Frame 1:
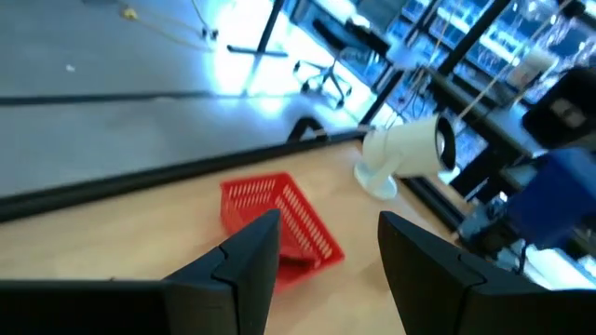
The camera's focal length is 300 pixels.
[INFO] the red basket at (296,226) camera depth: 0.4m
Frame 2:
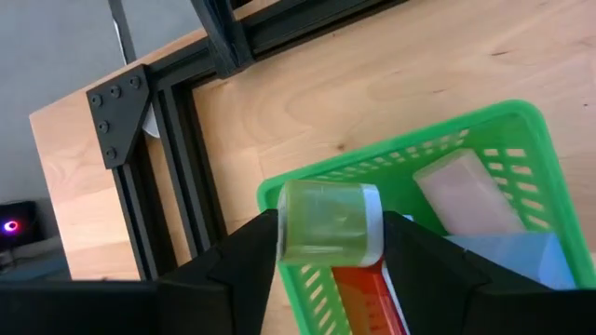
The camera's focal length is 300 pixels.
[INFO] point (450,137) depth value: 0.1m
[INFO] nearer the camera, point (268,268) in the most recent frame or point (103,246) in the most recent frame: point (268,268) in the most recent frame
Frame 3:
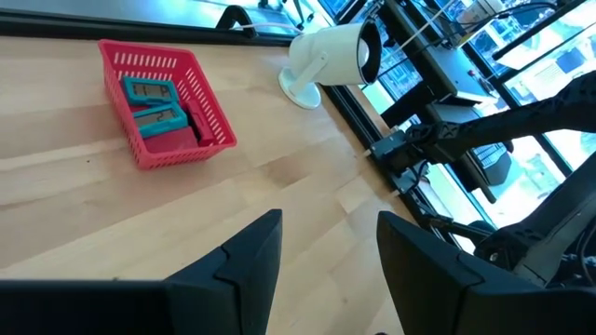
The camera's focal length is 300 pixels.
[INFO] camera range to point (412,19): 1.0m
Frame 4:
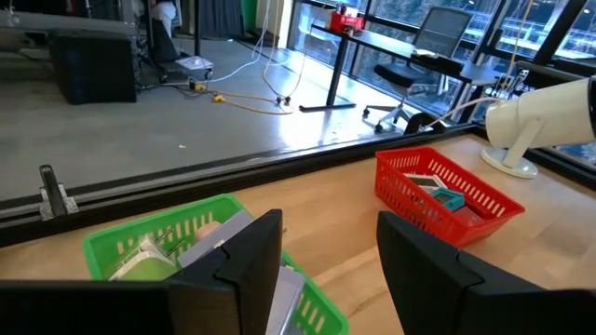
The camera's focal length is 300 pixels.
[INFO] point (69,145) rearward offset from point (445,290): 1.7m
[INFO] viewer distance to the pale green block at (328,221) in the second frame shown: 0.1m
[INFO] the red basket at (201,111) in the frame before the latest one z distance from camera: 0.4m
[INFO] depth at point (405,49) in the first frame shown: 2.2m
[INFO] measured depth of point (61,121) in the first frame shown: 1.4m
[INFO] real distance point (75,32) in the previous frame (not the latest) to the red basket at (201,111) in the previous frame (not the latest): 0.2m
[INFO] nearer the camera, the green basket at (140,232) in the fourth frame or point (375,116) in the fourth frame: the green basket at (140,232) in the fourth frame
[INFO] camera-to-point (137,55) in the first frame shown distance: 2.0m
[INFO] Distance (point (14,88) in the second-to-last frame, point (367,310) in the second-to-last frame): 0.5m
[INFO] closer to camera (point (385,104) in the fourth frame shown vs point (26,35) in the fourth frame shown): point (26,35) in the fourth frame shown
